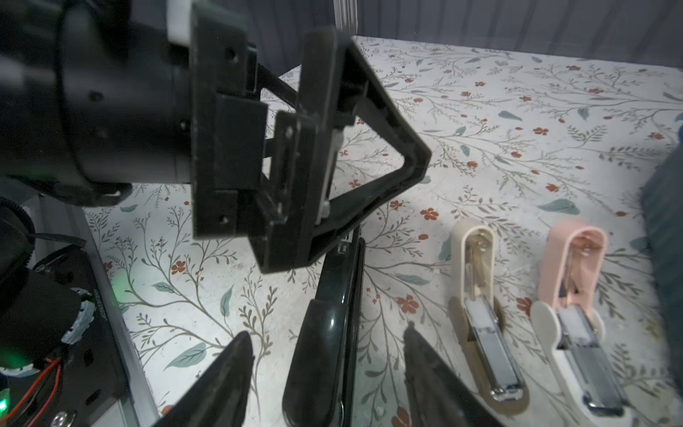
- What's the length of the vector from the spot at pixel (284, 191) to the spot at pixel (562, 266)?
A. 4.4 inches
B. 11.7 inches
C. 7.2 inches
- C. 7.2 inches
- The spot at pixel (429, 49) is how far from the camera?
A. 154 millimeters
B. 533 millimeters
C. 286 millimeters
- B. 533 millimeters
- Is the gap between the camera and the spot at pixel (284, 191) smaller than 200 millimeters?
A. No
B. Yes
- B. Yes
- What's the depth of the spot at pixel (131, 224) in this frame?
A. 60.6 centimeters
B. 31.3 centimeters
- B. 31.3 centimeters
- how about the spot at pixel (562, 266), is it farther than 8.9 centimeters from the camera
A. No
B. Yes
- B. Yes
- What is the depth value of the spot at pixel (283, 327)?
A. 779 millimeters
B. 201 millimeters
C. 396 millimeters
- B. 201 millimeters
